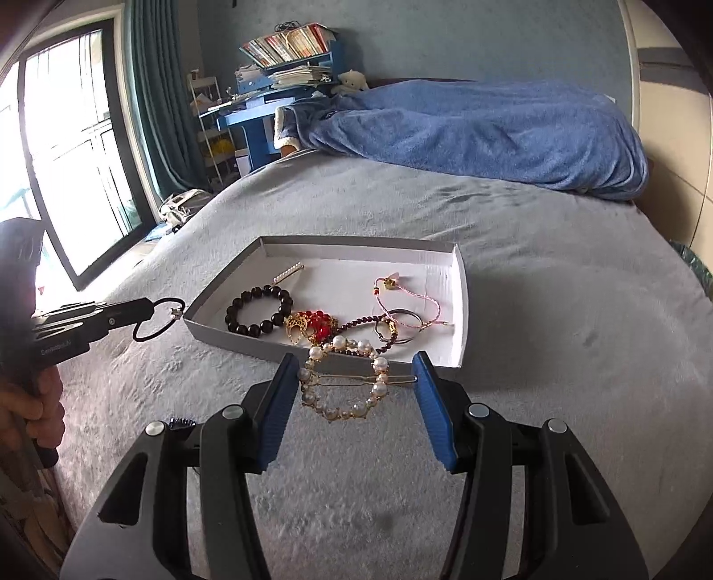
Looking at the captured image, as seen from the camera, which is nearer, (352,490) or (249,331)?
(352,490)

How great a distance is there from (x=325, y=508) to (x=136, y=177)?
2.294 m

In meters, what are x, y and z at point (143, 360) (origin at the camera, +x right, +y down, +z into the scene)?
(-0.268, 0.086, 0.268)

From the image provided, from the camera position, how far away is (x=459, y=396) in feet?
0.278

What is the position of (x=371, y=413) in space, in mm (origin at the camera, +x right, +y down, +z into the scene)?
(15, 98, 208)

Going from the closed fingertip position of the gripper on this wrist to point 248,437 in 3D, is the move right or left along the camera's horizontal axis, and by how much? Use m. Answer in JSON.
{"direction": "left", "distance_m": 0.032}

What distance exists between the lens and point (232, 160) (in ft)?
6.328

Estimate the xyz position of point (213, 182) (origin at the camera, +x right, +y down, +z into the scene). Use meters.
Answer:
(-1.133, -0.891, 1.888)

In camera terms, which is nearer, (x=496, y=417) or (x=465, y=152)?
(x=496, y=417)

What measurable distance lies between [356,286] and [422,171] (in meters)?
0.582

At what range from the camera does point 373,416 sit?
0.206 m

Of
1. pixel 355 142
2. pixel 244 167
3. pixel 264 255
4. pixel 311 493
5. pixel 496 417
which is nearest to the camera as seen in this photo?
pixel 496 417

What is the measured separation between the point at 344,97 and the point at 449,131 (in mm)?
632

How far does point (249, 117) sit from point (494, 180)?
4.610ft

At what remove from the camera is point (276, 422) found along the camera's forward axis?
0.083 meters

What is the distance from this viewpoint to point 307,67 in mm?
933

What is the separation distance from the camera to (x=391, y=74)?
4.119 feet

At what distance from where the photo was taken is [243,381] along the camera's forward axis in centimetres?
24.2

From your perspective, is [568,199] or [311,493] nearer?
[311,493]

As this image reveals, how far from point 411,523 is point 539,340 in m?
0.216

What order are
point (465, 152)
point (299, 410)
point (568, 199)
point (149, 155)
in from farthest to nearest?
point (149, 155) > point (465, 152) > point (568, 199) > point (299, 410)

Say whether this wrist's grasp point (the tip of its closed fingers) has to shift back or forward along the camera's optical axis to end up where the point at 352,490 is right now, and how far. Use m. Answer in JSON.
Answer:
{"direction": "forward", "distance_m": 0.030}

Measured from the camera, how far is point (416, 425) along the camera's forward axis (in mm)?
194

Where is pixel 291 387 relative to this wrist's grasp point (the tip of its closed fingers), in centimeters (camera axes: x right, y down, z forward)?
(-2.6, 0.1, -2.5)

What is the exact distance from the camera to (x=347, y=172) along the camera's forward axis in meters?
0.768

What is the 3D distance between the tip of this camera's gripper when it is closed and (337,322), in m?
0.161

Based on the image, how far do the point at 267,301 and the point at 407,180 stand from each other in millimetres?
512
